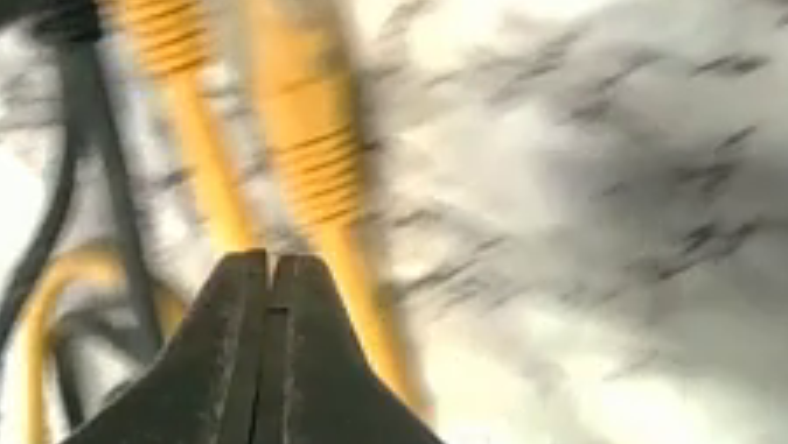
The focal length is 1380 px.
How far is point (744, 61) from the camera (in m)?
0.12
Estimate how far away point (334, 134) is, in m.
0.18
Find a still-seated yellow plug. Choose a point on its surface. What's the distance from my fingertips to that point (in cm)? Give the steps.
Where the fingertips would meet: at (275, 287), depth ≈ 14.9 cm
Still-seated yellow plug: at (295, 36), depth ≈ 17.2 cm
Ahead = object depth − fingertip depth = 17.2 − 14.9 = 2.3 cm
Right of the fingertips ≈ 0.2 cm
Down from the fingertips ≈ -2.8 cm
Distance = √(ahead² + right² + down²) = √(2.3² + 0.2² + (-2.8)²) = 3.6 cm
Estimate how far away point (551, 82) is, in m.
0.15
